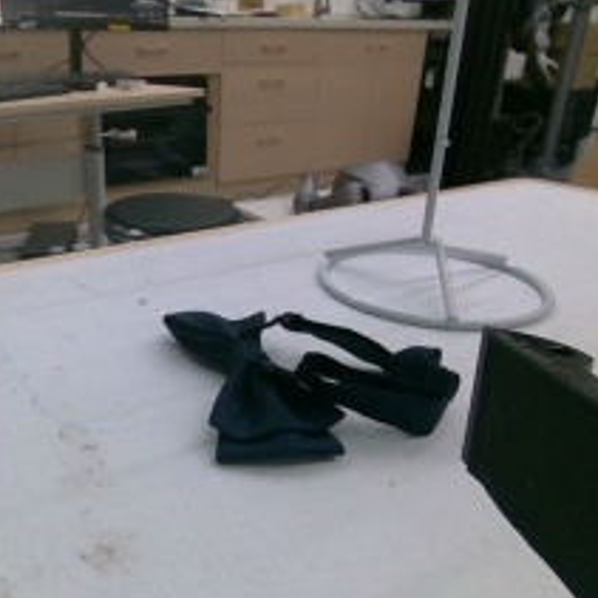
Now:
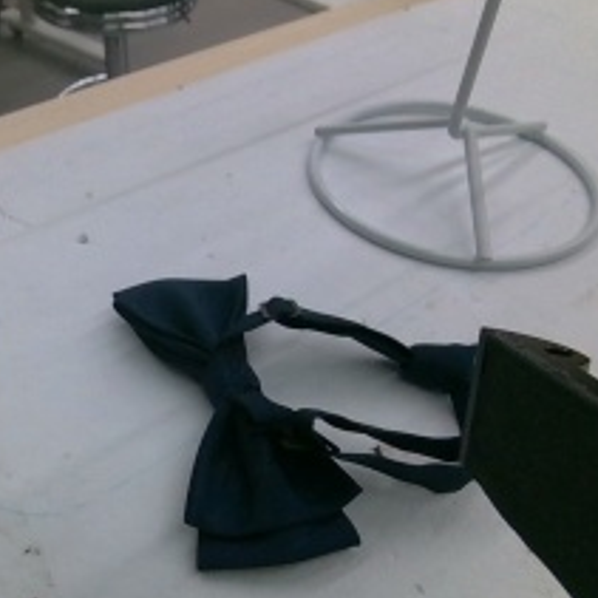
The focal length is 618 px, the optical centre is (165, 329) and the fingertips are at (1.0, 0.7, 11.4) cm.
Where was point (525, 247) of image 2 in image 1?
[488, 319]
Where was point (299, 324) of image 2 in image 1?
[304, 327]
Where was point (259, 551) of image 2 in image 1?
[262, 447]
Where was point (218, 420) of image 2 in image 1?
[237, 375]
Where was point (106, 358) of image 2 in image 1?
[155, 359]
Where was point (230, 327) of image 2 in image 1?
[251, 327]
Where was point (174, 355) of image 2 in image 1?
[206, 349]
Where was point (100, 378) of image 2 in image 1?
[150, 368]
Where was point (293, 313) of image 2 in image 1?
[300, 320]
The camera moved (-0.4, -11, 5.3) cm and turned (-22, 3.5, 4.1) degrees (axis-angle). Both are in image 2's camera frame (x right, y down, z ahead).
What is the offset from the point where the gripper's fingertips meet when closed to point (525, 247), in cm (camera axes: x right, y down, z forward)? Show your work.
In image 1: (488, 319)
Lens distortion: small
Corrected for the turn = (488, 319) rotated by (22, -3.5, -4.1) degrees = (457, 48)
Parallax in y = 48 − 247 = -199 px
Pixels from centre = 48 − 329 = -281 px
Depth = (focal length × move down − pixels from centre × move ahead) ÷ parallax = (618 × (-11) − (-281) × 5.3) ÷ (-199) = (-6798 − (-1489.3)) ÷ (-199) = -5308.7 ÷ (-199) = 26.7 cm
Right of the camera ≈ 15.7 cm
Down from the camera ≈ -3.5 cm
From the fingertips = (right, down, depth) − fingertips = (15.7, -3.5, 26.7) − (1.0, 0.7, 11.4) = (14.7, -4.2, 15.3) cm
Between the fingers? no
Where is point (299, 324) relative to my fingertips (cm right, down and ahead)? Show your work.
In image 1: (304, 327)
Lens distortion: small
Corrected for the turn = (304, 327) rotated by (22, -3.5, -4.1) degrees = (265, 69)
Parallax in y = 69 − 324 = -255 px
Pixels from centre = 69 − 329 = -260 px
Depth = (focal length × move down − pixels from centre × move ahead) ÷ parallax = (618 × (-11) − (-260) × 5.3) ÷ (-255) = (-6798 − (-1378)) ÷ (-255) = -5420 ÷ (-255) = 21.3 cm
Right of the camera = (x − centre x) × depth ÷ focal length = (299 − 165) × 21.3 ÷ 618 = 4.6 cm
Down from the camera = (y − centre y) × depth ÷ focal length = (324 − 329) × 21.3 ÷ 618 = -0.2 cm
From the fingertips = (right, down, depth) − fingertips = (4.6, -0.2, 21.3) − (1.0, 0.7, 11.4) = (3.6, -0.9, 9.9) cm
Between the fingers? no
